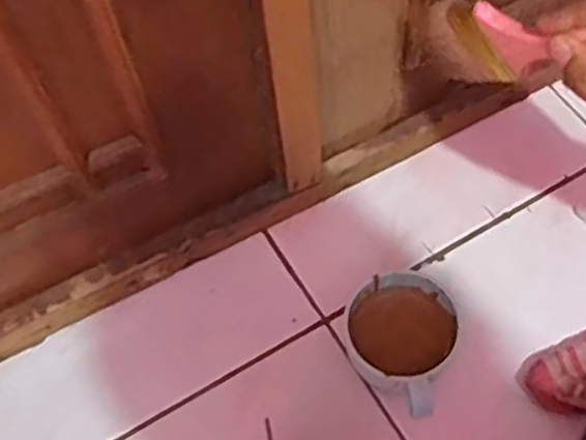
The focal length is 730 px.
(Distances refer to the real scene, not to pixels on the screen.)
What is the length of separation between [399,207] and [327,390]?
0.543 ft

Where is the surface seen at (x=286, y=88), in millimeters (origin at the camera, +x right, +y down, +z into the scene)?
(-3, -86, 488)

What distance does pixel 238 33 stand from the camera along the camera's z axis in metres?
0.447

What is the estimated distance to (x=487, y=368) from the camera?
0.529 meters

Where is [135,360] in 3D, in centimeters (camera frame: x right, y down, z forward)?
(-11.1, 10.2, 54.5)

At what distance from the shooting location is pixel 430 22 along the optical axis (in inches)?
18.51

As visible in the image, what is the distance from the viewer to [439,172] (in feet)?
2.012

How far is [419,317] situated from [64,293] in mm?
252

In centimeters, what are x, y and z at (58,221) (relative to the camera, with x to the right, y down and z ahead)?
(-14.7, 0.1, 49.3)

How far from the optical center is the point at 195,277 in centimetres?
57.8

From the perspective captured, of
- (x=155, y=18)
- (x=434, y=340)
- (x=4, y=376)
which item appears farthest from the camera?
(x=4, y=376)

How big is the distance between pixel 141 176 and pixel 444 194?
0.822 ft

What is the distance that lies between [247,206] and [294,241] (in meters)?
0.047

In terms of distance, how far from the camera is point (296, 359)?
1.773 ft

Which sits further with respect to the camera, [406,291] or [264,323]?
[264,323]

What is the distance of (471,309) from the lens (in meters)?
0.554

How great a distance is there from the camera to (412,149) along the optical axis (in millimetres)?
609

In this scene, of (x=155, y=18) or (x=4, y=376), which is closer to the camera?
(x=155, y=18)

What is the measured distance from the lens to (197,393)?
0.530 metres

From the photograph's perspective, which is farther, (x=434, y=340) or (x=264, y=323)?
(x=264, y=323)

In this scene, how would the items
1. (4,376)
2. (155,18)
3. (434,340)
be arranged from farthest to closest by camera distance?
(4,376), (434,340), (155,18)

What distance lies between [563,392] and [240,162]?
27.8 centimetres

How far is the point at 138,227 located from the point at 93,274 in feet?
0.172
